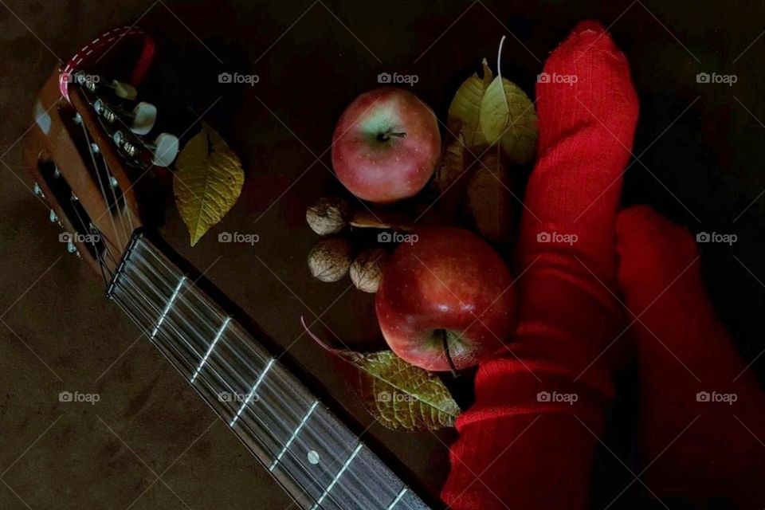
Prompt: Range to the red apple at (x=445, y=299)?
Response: 56.9 centimeters

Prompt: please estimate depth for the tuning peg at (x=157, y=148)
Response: 64.7 centimeters

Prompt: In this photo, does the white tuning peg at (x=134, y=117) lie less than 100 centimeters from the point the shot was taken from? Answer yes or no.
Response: yes

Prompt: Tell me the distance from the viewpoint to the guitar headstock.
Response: 60.8 centimeters

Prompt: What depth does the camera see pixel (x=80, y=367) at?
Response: 68.7 centimeters

